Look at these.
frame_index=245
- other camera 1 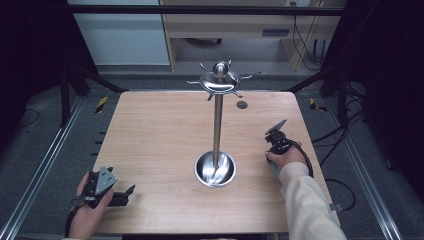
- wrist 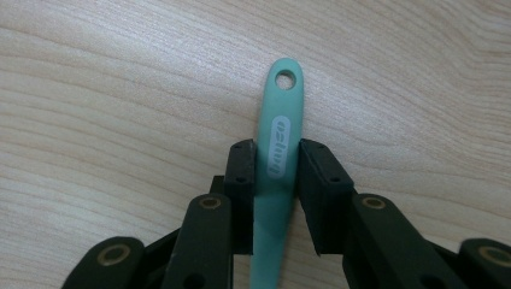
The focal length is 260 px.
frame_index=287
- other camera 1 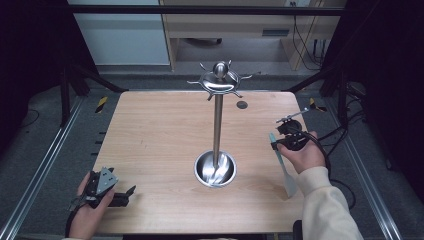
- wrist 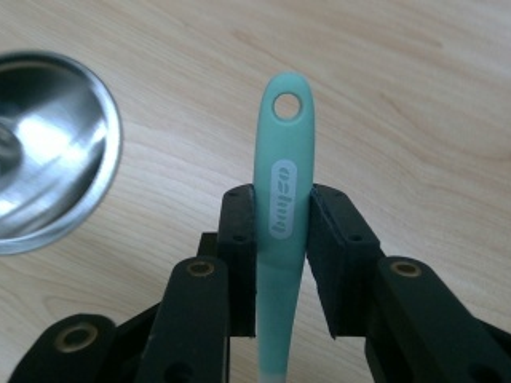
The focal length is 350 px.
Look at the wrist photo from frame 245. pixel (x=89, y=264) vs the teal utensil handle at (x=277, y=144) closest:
Pixel (x=89, y=264)
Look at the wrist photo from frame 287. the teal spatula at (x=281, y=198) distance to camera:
9.9 cm
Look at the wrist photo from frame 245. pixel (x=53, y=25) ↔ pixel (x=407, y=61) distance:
14.5 cm
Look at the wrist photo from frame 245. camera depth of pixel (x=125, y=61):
10.6 cm
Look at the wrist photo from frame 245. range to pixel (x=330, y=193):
7.2 cm
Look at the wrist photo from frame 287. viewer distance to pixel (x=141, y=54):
25.1 cm
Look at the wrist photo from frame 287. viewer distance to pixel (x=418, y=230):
22.4 cm
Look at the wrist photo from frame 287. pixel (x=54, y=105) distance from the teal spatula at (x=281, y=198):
21.3 cm
